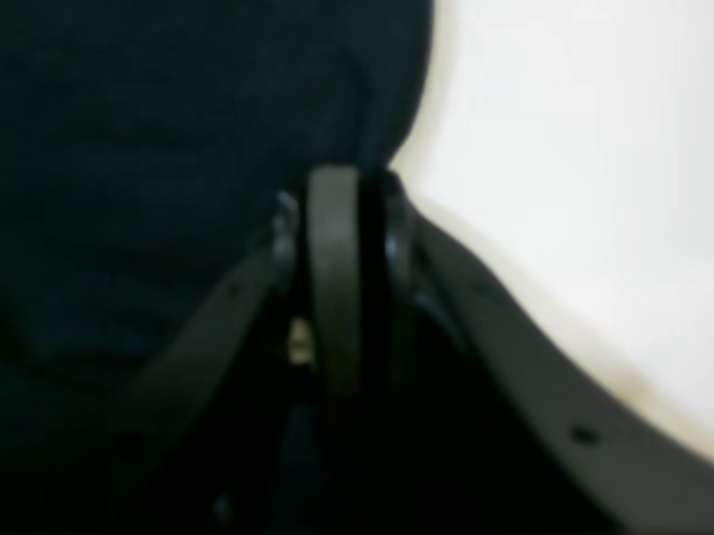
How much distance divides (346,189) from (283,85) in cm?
2.6

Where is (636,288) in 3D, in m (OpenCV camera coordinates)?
(0.061, 0.004, 0.117)

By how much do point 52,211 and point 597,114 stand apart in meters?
0.112

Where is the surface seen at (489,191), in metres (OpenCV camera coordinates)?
(0.028, -0.016, 0.114)

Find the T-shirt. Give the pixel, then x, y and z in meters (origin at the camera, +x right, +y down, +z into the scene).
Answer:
(27, 141), at (-0.066, -0.025, 0.107)

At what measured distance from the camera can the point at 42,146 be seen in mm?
107

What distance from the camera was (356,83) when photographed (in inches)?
4.01

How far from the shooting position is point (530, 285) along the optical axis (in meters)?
0.118

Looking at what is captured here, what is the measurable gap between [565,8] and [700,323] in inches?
2.90

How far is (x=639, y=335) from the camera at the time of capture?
11.9cm

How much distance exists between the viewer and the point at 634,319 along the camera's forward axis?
119 mm

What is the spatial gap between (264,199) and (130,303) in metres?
0.034

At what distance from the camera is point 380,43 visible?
0.327 ft

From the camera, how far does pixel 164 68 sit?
0.104 m

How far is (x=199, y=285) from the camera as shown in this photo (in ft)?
0.355
